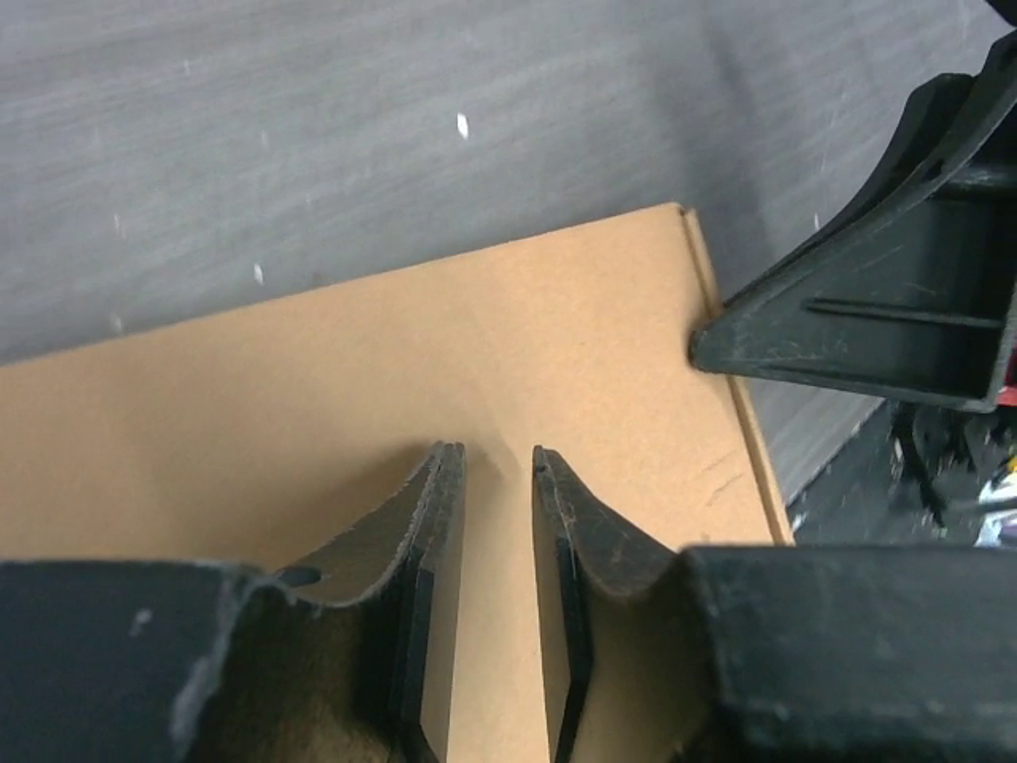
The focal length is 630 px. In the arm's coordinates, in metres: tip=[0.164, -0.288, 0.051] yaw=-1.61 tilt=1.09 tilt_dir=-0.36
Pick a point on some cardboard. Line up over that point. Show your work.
Cardboard: at (234, 436)
Where the gripper would land: (427, 460)
Gap right in the picture ≈ -0.055 m
Gap up in the picture ≈ 0.005 m
Picture right, in the arm's axes = (cos(yaw), sin(yaw)) = (cos(-1.61), sin(-1.61)) = (-0.039, -0.999)
Picture up, in the arm's axes = (-sin(yaw), cos(yaw)) = (0.999, -0.039)
Move = gap right · picture right + gap up · picture up = -0.055 · (-0.039, -0.999) + 0.005 · (0.999, -0.039) = (0.007, 0.055) m
Target = tip + move = (0.164, -0.288) + (0.007, 0.055) = (0.171, -0.233) m
Distance to move = √(0.007² + 0.055²) = 0.055 m
Lined up to begin with (within 0.02 m)? 0.055 ≥ 0.02, so no
